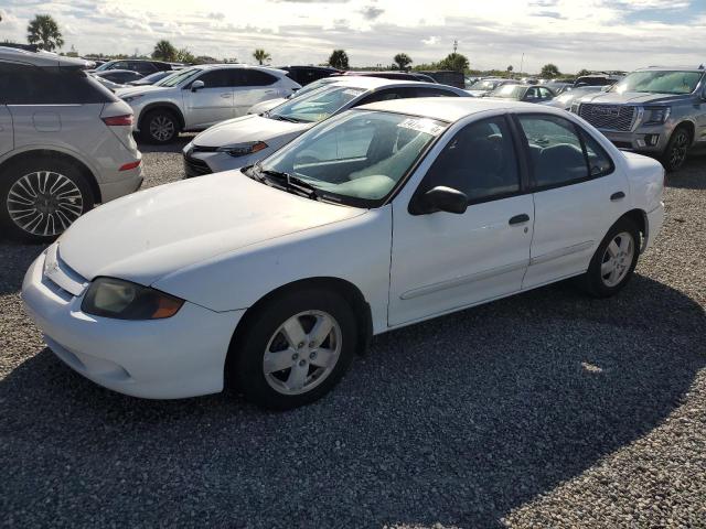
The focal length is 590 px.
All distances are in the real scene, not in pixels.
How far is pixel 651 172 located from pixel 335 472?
364 centimetres

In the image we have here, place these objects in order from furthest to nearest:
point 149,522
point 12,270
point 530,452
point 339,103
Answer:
point 339,103 > point 12,270 > point 530,452 > point 149,522

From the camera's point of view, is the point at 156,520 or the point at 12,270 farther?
the point at 12,270

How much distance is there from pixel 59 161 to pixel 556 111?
439 centimetres

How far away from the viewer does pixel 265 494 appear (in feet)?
8.28

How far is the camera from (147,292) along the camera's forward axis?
8.80 feet

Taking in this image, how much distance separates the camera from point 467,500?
8.36 ft

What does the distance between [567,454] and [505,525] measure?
2.06 ft

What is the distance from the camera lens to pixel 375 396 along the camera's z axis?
10.9ft

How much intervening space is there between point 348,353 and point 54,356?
1.75 m

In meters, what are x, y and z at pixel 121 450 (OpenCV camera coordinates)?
(-1.07, 0.86, 2.75)

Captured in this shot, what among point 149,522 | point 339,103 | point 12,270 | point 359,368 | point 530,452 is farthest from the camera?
point 339,103

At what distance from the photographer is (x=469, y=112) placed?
377 cm

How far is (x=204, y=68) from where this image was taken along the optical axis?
12.8 metres

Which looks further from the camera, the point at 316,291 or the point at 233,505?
the point at 316,291

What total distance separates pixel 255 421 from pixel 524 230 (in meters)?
2.06

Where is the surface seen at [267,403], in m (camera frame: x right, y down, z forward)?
(-0.43, 0.71, 3.01)

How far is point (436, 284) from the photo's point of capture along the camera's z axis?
11.4 ft

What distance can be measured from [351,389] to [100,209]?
1948mm

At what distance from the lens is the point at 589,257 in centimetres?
444

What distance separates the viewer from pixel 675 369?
12.3 feet

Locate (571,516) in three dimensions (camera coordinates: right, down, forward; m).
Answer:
(0.92, 1.06, 2.50)
